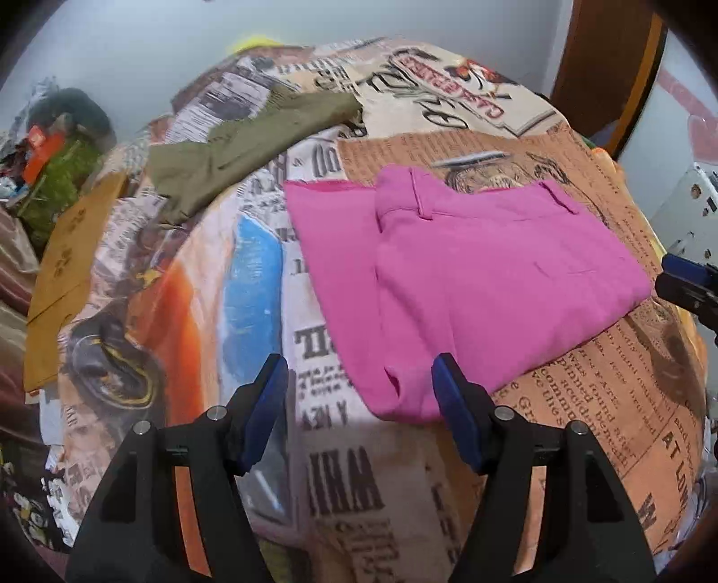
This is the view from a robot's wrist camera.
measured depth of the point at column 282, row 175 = 10.6 in.
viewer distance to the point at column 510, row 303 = 5.2 in.
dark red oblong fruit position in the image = Not visible.
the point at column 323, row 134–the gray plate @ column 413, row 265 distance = Not visible.
